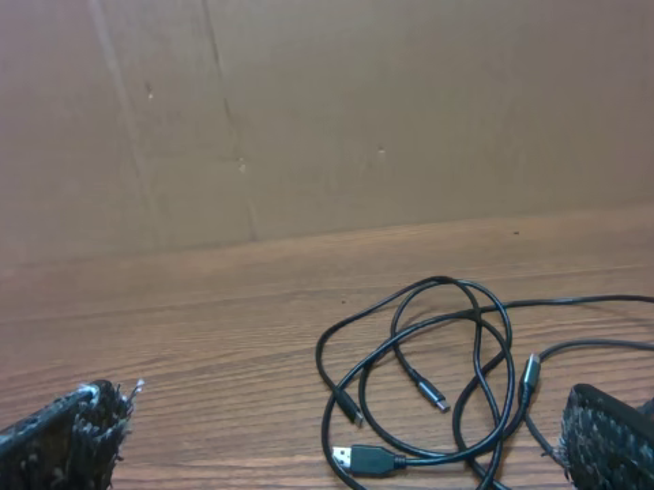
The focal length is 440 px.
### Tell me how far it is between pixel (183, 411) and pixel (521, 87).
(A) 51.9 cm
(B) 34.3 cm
A

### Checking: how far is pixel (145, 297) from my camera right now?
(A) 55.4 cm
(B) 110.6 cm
A

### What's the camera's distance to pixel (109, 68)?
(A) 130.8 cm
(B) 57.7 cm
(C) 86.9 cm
B

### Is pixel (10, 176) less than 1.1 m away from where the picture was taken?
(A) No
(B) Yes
B

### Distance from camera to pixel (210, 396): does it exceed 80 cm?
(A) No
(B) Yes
A

